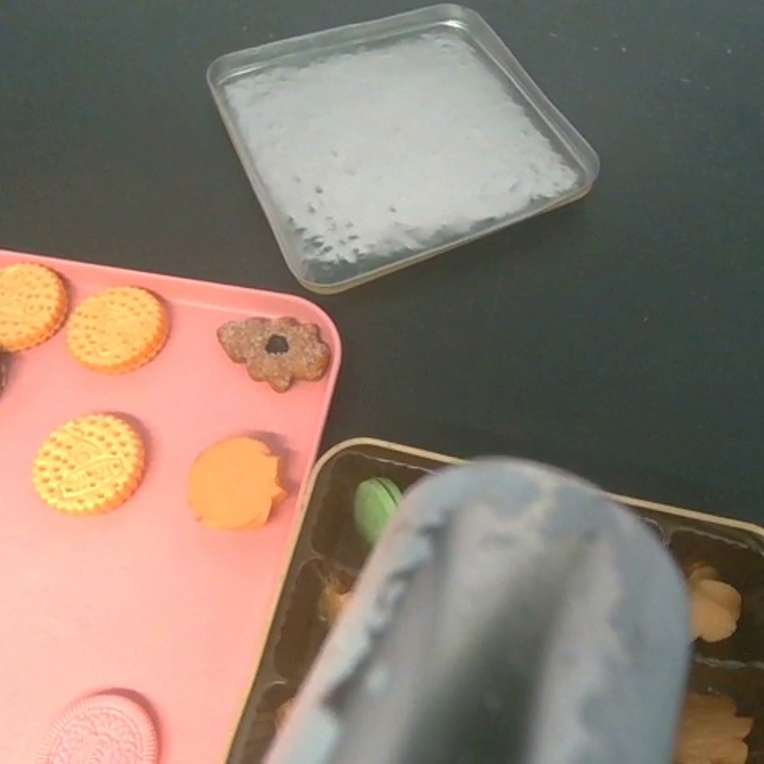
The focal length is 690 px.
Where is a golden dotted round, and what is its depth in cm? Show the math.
Position in the image: (120, 322)
Edge pixels: (67, 330), (169, 330)
Size in pixels = 169 − 67 = 102 px
Real size ≈ 4.9 cm
Depth = focal length × real size / size in pixels = 690 × 4.9 / 102 = 33.1 cm
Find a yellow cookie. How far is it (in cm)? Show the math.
Position in the image: (91, 457)
Edge pixels: (34, 464), (144, 464)
Size in pixels = 144 − 34 = 110 px
Real size ≈ 4.8 cm
Depth = focal length × real size / size in pixels = 690 × 4.8 / 110 = 30.1 cm
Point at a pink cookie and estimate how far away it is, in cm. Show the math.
Position in the image: (101, 732)
Edge pixels: (51, 728), (153, 728)
Size in pixels = 153 − 51 = 102 px
Real size ≈ 3.9 cm
Depth = focal length × real size / size in pixels = 690 × 3.9 / 102 = 26.4 cm
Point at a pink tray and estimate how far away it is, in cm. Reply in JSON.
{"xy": [16, 605], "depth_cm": 28.4}
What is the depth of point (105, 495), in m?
0.296
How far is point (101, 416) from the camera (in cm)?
31.4
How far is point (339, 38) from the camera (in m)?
0.447
